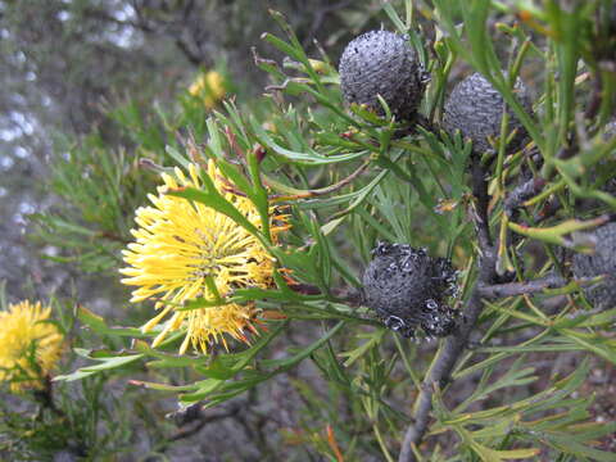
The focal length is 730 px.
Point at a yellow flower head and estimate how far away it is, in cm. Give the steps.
Location: (195, 258)
Opposite edges: (177, 168), (205, 350)
Size in pixels = √((205 - 177)² + (350 - 168)²) = 184 px
Physical size ≈ 4.0 cm
Depth = focal length · physical size / size in pixels = 730 · 4.0 / 184 = 15.9 cm
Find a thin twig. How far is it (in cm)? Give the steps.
Location: (530, 286)
Opposite edges: (480, 293), (596, 277)
Size in pixels = √((596 - 480)² + (293 - 277)²) = 117 px
Physical size ≈ 2.5 cm
Depth = focal length · physical size / size in pixels = 730 · 2.5 / 117 = 15.6 cm
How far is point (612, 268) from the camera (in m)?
0.136
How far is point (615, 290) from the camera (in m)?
0.138
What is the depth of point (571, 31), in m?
0.107
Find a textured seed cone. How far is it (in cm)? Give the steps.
Location: (411, 290)
Opposite edges: (372, 252), (453, 329)
Size in pixels = √((453 - 372)² + (329 - 252)²) = 112 px
Physical size ≈ 2.5 cm
Depth = focal length · physical size / size in pixels = 730 · 2.5 / 112 = 16.3 cm
